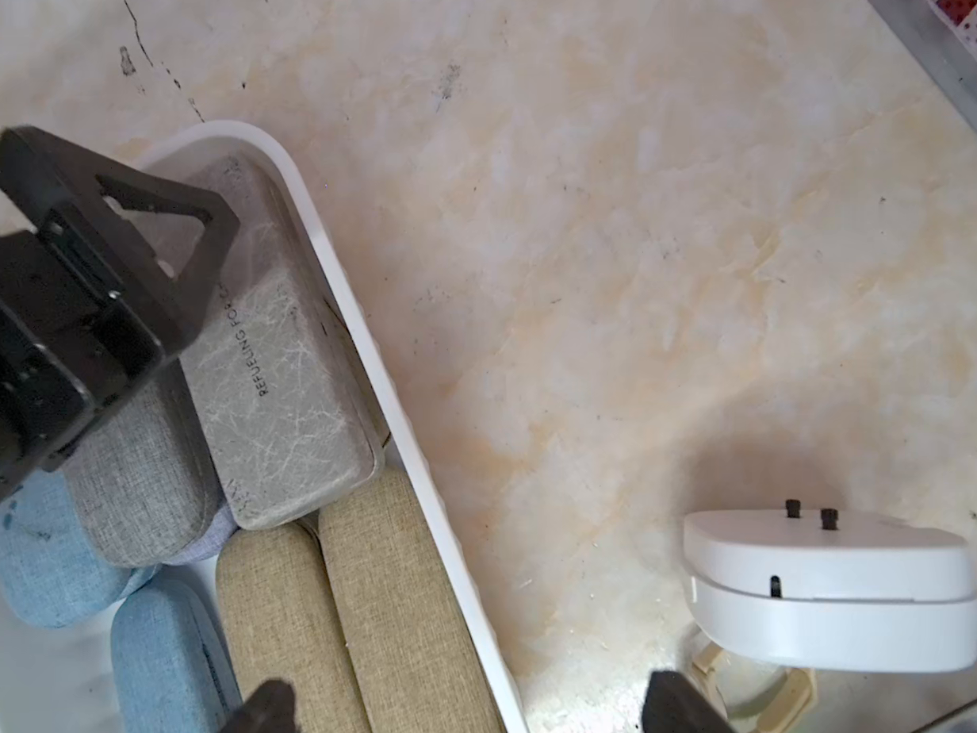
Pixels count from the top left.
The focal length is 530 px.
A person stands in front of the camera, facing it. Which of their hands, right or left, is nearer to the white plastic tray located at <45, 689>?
right
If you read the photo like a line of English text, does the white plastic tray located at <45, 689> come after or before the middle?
before
